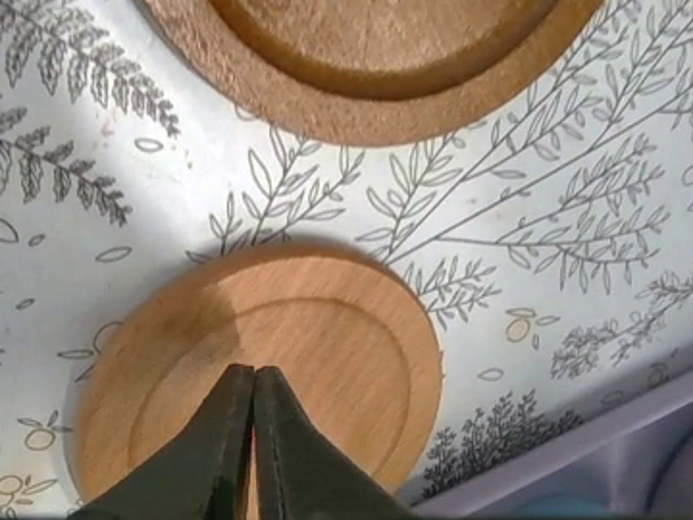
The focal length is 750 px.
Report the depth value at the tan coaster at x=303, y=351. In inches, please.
6.5 inches.

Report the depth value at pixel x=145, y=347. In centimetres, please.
14.8 centimetres.

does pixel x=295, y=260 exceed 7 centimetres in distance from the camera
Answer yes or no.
Yes.

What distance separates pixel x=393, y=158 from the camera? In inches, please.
6.5 inches.

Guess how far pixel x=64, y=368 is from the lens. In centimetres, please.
14.8 centimetres.

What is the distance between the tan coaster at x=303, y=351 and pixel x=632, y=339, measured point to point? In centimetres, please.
11.2 centimetres.

